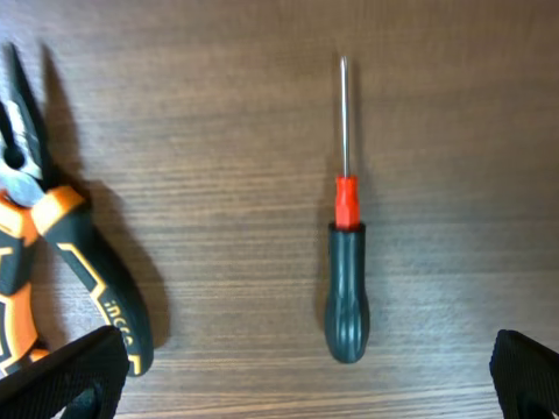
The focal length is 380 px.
Between the thin metal shaft at <342, 62> and the screwdriver at <348, 312>, which sits closer to the tool tip?
screwdriver
Give the horizontal offset in the image from the fingertips to the orange-and-black pliers at <37, 208>. Use meters. Digits only. Positive means right.
-0.118
What forward distance along the gripper's pointing direction separates the fingertips from the orange-and-black pliers at <37, 208>? Use meters. Digits only.
0.075
